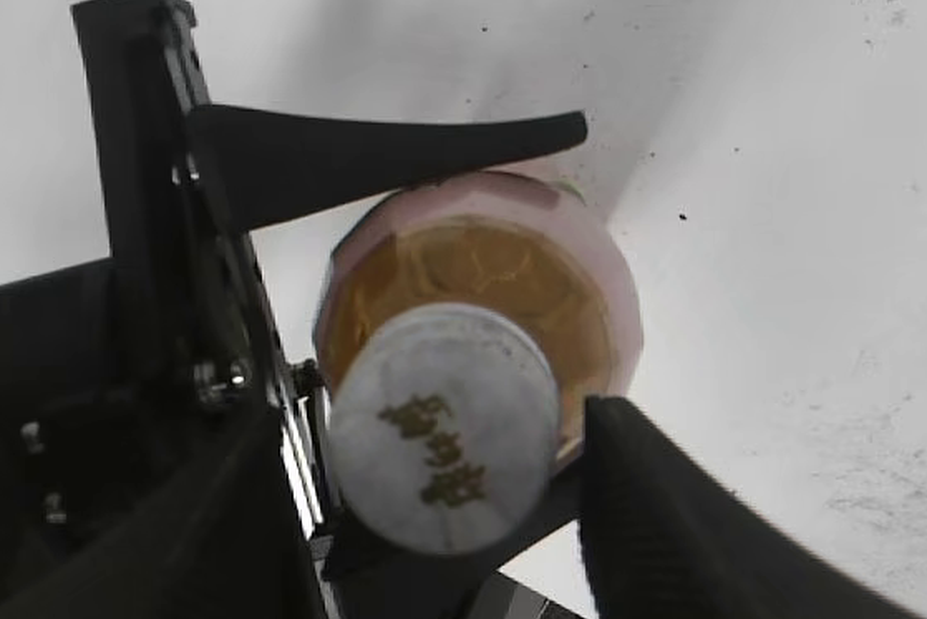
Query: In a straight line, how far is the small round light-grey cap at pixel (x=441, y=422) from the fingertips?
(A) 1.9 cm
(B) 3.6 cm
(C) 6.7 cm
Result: B
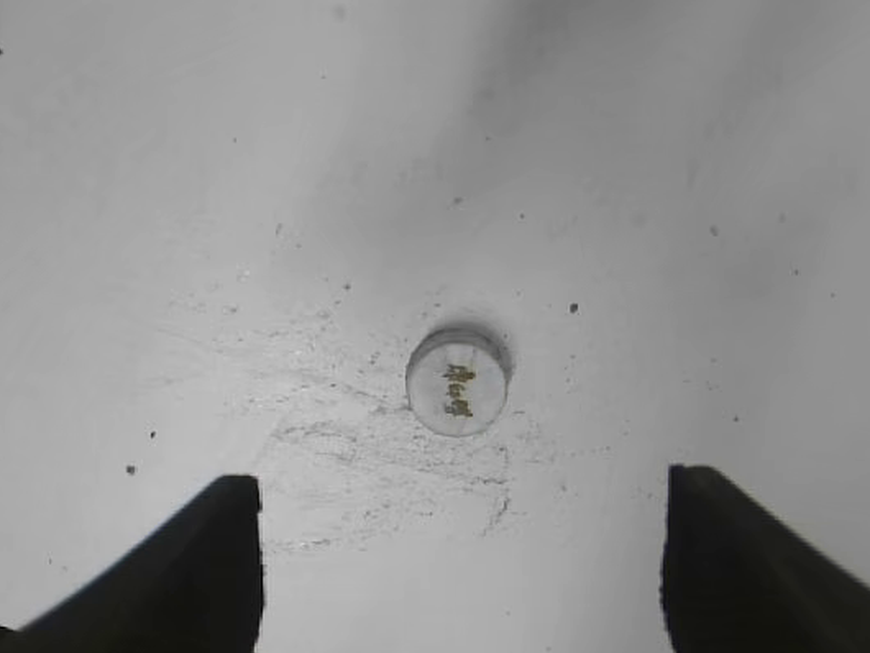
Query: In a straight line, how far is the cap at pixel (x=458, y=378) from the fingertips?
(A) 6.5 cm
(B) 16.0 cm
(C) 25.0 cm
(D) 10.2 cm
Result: D
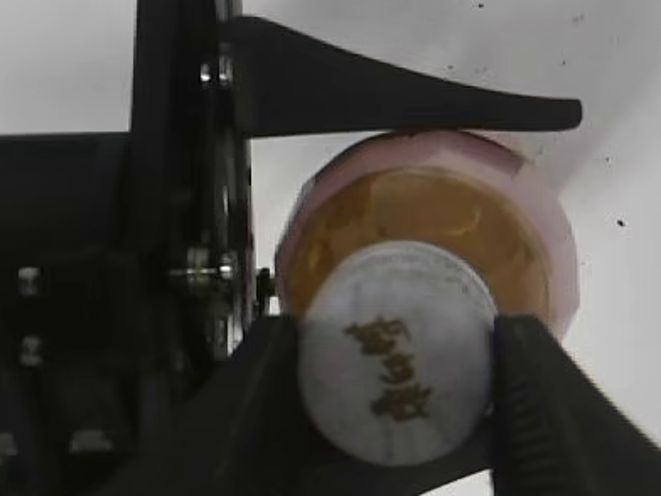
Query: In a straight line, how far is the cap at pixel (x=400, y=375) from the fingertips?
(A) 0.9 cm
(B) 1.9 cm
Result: B
